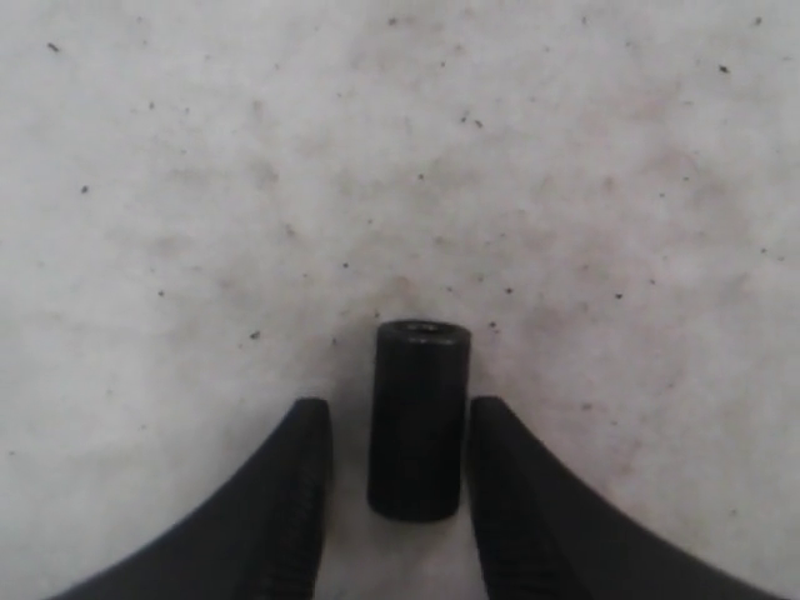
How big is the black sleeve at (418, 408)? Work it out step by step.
Physical size ≈ 3.6 cm
Edges: (411, 521), (425, 320)
Apparent size = √((425 - 411)² + (521 - 320)²) = 201 px
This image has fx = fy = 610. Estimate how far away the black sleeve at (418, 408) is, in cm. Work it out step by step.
Depth = focal length × physical size / apparent size = 610 × 3.6 / 201 = 10.9 cm
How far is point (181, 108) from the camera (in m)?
0.11
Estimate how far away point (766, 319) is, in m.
0.13
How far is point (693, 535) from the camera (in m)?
0.13
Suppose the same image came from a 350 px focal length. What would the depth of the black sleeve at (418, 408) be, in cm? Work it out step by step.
Depth = focal length × physical size / apparent size = 350 × 3.6 / 201 = 6.3 cm
